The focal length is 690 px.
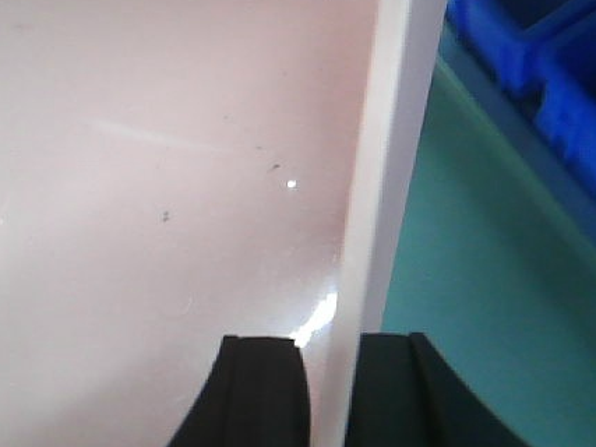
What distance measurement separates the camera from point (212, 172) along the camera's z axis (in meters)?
0.212

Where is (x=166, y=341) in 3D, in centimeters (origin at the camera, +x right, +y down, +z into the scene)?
(-4.0, 3.6, 21.6)

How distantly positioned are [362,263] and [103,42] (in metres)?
0.140

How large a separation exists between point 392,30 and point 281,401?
65 millimetres

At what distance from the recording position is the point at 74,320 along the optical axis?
0.736 feet

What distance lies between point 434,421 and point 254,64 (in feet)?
0.477

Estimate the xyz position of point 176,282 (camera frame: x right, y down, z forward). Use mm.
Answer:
(-37, 18, 215)

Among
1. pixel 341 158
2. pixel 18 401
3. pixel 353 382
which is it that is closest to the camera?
pixel 353 382

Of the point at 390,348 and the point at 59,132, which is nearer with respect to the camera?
the point at 390,348

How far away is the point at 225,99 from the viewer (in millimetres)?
210

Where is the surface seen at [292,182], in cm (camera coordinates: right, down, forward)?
(-0.2, -1.2, 20.6)

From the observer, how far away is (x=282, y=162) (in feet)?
0.677

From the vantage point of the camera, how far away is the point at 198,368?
0.700 feet

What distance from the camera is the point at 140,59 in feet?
0.709

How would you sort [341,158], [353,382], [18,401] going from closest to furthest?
[353,382], [341,158], [18,401]

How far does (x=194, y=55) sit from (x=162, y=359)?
9.4 centimetres

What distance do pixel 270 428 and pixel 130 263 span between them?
0.144 m

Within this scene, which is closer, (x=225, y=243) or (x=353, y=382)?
(x=353, y=382)

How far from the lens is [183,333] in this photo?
214mm

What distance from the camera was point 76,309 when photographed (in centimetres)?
22.4

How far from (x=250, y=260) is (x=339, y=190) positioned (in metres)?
0.035

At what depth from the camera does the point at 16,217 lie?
0.756 ft
